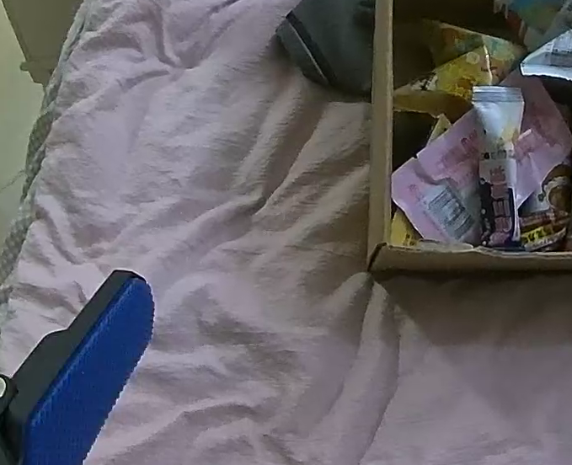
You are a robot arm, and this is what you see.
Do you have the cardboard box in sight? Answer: Yes.
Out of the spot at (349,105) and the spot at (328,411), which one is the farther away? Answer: The spot at (349,105).
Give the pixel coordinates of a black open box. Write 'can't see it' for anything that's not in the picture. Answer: can't see it
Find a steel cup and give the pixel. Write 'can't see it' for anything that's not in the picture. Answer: can't see it
